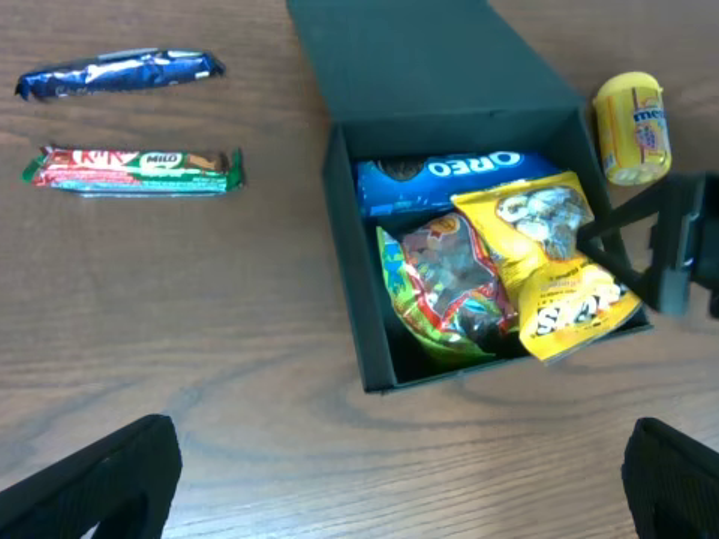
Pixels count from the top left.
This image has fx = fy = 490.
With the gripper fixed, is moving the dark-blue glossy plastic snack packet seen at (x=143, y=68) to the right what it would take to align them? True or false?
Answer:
true
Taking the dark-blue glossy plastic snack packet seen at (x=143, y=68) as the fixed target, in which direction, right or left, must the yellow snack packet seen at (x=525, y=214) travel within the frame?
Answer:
left
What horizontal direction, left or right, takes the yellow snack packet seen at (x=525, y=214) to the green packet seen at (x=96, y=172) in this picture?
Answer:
left
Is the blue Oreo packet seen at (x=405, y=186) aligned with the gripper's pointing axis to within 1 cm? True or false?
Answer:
false
